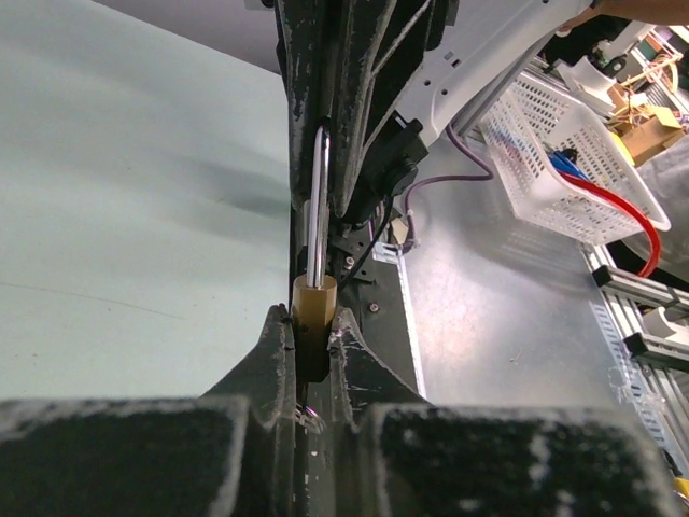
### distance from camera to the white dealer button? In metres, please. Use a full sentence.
The camera can't see the white dealer button from here.

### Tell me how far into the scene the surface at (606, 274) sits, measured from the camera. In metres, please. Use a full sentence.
The estimated depth of the surface at (606, 274) from the camera is 0.739 meters.

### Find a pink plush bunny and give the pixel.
I can't see the pink plush bunny here.

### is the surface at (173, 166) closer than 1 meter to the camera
yes

